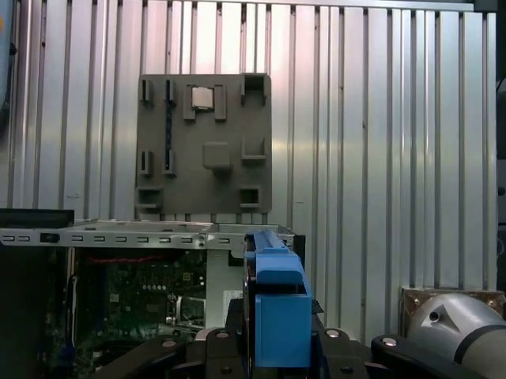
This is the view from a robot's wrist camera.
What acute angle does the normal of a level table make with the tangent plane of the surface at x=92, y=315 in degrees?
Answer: 3
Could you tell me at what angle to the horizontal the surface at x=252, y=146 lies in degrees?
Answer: 16
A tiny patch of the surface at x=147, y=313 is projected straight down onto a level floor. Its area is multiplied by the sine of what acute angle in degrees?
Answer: 88
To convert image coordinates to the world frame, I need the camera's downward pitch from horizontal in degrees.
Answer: 87
